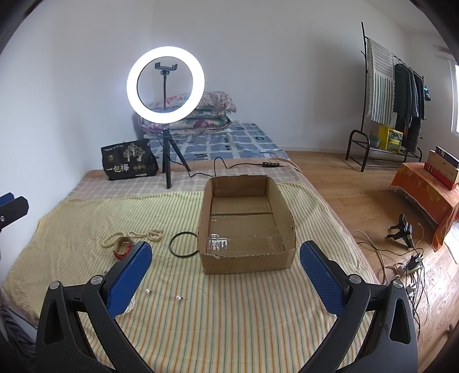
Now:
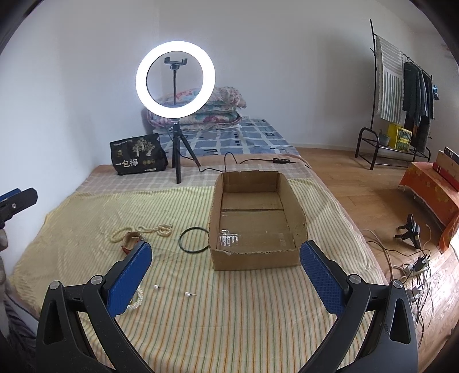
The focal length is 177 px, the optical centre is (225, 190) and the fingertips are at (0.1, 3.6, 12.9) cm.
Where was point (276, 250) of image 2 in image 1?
[264, 253]
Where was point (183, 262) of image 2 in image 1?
[173, 266]
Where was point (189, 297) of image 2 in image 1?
[180, 301]
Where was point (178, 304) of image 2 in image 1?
[170, 308]
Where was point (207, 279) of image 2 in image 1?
[197, 283]
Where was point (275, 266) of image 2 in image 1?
[264, 269]
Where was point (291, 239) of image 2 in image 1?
[280, 242]
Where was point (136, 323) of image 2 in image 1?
[129, 327]
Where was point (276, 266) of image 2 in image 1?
[265, 269]
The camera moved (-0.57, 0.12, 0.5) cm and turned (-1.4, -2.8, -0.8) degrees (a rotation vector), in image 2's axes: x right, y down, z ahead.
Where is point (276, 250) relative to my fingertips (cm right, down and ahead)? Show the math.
In image 1: (264, 253)
Lens distortion: small
Corrected for the turn = (264, 253) rotated by (1.4, 2.8, 0.8) degrees = (272, 249)
Disparity in x = 272 - 276 = -4 px, too small to triangulate
Depth by eye ~ 31.2 cm
Right of the camera ~ 9.5 cm
Down from the camera ~ 11.2 cm
Offset = (right, down, depth) - fingertips = (9.5, 11.2, 31.2) - (0.1, 3.6, 12.9) = (9.4, 7.6, 18.3) cm
Between the fingers? no
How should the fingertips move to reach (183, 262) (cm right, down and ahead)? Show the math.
In image 1: (173, 266)
Lens distortion: too large to triangulate
Depth by eye ~ 30.9 cm
Right of the camera ~ -8.1 cm
Down from the camera ~ 13.5 cm
Offset = (right, down, depth) - fingertips = (-8.1, 13.5, 30.9) - (0.1, 3.6, 12.9) = (-8.2, 9.9, 18.0) cm
Between the fingers? no
